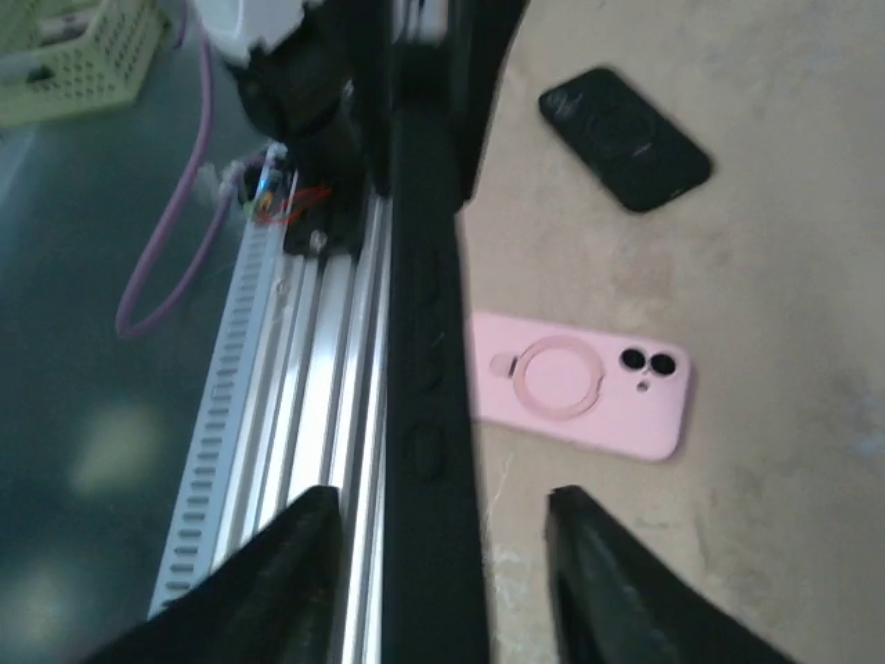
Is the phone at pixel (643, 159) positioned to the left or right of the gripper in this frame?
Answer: right
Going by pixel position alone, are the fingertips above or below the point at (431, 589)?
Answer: above
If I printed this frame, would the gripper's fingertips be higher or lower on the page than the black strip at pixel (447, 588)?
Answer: higher
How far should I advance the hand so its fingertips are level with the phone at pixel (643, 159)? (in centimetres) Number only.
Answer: 35.7
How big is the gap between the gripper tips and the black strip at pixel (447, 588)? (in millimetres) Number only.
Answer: 25
